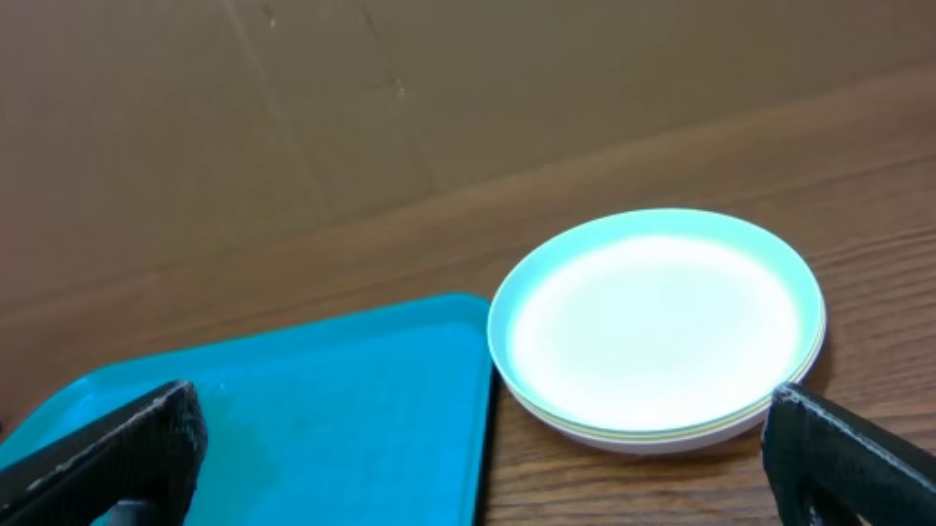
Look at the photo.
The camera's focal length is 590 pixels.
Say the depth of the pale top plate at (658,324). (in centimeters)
About 34.5 centimeters.
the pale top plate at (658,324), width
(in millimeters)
About 179 millimeters.
